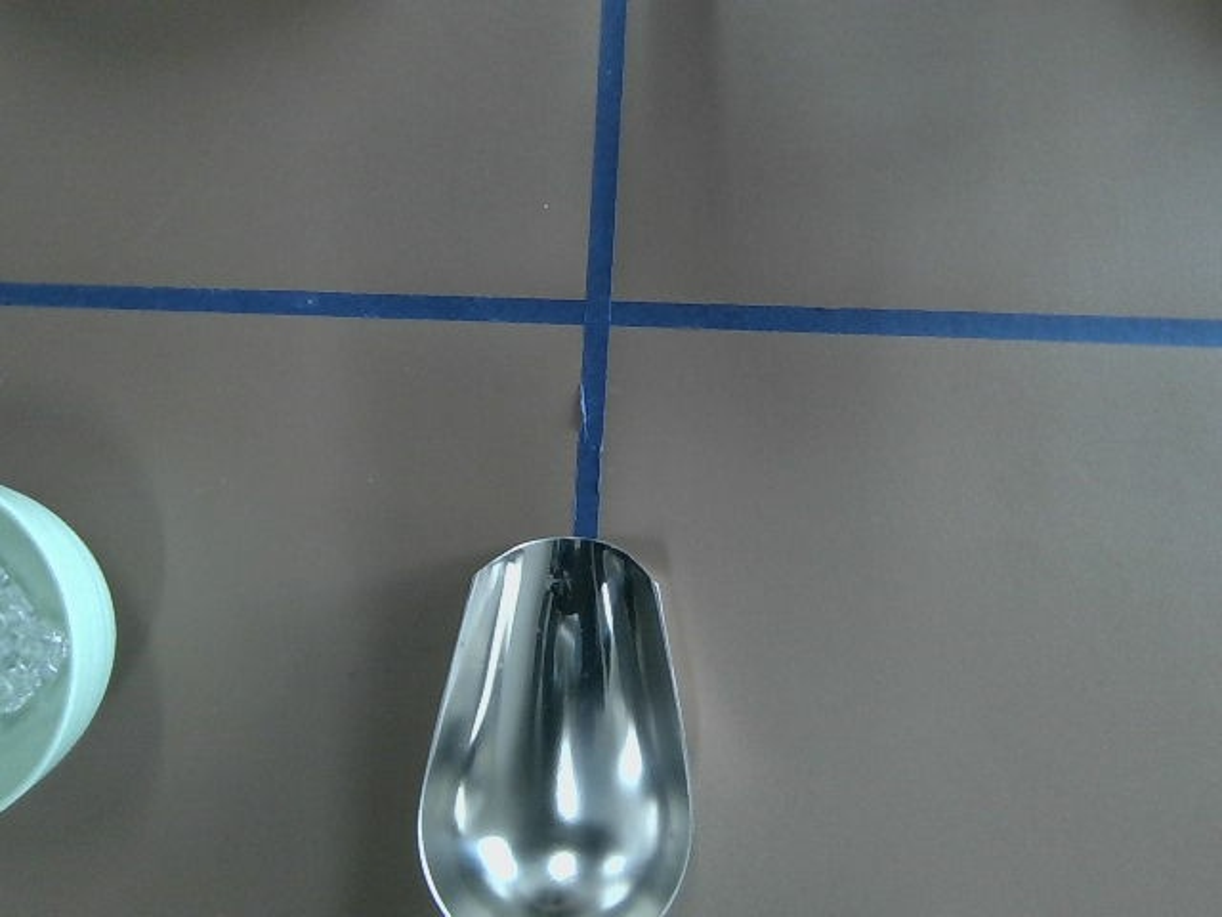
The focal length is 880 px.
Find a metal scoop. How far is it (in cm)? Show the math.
Position in the image: (554, 801)
Opposite edges: (436, 727), (680, 727)
Apparent size = 680 − 436 = 244 px
True size ≈ 9.2 cm
Depth = focal length × true size ÷ apparent size = 880 × 9.2 ÷ 244 = 33.2 cm
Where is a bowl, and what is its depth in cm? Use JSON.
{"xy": [44, 554], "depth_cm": 34.4}
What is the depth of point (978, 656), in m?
0.34
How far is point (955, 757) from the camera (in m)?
0.34
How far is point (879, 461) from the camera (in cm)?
34.1
